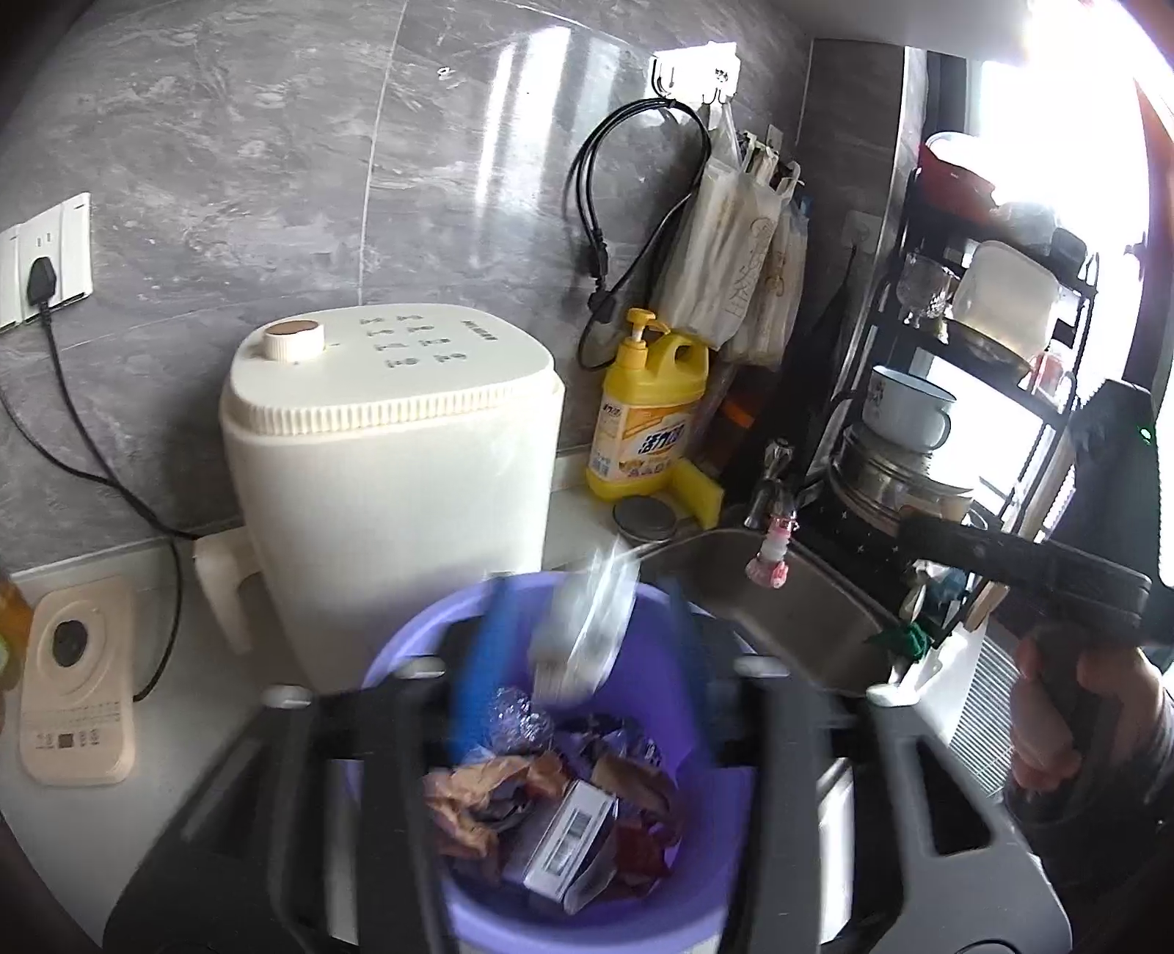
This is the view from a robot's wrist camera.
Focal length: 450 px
**A rangefinder aimed at the yellow detergent bottle near (650, 418) accidentally measured the barcode instead. Is the resulting reading for the yellow detergent bottle near (650, 418) too low or too high?
Options: too low | too high**
too low

**If a depth cutoff kept only the closer of the yellow detergent bottle near (650, 418) and the barcode, would the yellow detergent bottle near (650, 418) be kept?
Options: no | yes**
no

**Treating the image as a 2D array with row 0 at the bottom, is the yellow detergent bottle near (650, 418) in a lower-numbered row than the barcode?
Options: no | yes**
no

